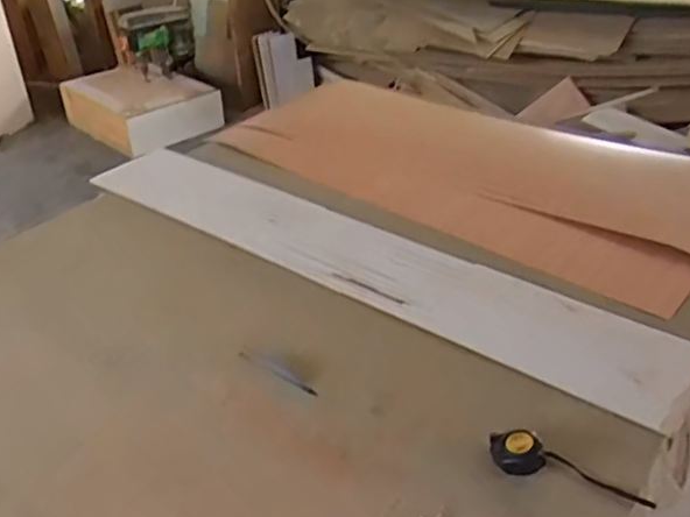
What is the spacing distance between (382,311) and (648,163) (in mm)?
738

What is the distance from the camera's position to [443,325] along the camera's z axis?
44.28 inches

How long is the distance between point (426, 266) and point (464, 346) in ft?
0.735

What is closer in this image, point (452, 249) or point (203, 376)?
point (203, 376)

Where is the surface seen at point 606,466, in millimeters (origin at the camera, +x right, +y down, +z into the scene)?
(329, 261, 850)

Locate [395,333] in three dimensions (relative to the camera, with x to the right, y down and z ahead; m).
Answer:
(0.082, 0.122, 1.102)

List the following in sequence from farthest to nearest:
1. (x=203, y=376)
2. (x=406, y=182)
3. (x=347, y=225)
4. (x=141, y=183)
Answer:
(x=406, y=182) → (x=141, y=183) → (x=347, y=225) → (x=203, y=376)

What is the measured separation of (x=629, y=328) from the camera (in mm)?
1052

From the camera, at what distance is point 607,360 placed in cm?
102.6

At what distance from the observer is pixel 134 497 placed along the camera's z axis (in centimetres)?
83.0

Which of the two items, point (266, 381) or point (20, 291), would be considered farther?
point (20, 291)

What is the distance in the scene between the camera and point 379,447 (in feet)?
3.140

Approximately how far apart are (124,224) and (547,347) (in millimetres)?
875

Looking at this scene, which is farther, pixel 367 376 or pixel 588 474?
pixel 367 376

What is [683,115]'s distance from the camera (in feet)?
7.334

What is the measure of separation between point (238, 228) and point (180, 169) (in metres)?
0.290

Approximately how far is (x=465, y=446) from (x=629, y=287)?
63.2cm

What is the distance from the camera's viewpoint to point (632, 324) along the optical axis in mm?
1056

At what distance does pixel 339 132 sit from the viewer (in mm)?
1780

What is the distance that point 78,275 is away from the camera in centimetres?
125.9

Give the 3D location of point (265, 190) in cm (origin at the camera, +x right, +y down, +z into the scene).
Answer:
(-17.0, -14.5, 144.7)

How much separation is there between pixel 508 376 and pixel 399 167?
86.0cm

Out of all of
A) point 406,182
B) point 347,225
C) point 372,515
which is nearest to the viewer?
point 372,515
